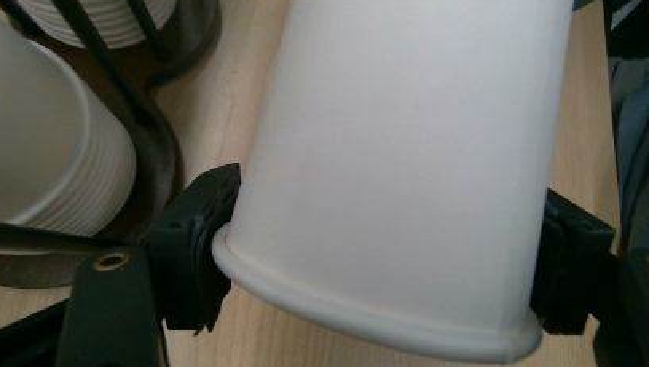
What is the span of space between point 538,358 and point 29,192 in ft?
0.80

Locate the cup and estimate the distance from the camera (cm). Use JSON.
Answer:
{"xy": [401, 150], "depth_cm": 5.7}

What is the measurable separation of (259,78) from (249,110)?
22mm

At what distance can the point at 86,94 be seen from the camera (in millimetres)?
124

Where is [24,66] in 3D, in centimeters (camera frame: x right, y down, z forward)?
(-8.6, -3.4, 9.8)

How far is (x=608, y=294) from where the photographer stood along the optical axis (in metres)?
0.07

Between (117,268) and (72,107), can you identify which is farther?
(72,107)

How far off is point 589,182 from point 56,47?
32.2 centimetres

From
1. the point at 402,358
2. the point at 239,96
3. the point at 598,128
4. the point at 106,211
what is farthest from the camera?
the point at 598,128

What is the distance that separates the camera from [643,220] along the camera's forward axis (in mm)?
207

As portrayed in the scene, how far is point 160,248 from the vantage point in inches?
2.60

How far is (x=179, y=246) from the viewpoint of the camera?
2.57 inches

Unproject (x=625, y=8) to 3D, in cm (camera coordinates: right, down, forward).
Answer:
(33.2, -19.3, 38.0)

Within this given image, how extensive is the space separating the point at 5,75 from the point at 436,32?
10.8 cm

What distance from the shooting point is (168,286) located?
69 mm

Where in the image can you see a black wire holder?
(157, 150)

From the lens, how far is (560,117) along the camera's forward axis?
0.23 meters

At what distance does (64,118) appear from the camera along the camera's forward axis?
0.11 metres

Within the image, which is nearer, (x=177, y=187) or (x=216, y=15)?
(x=177, y=187)
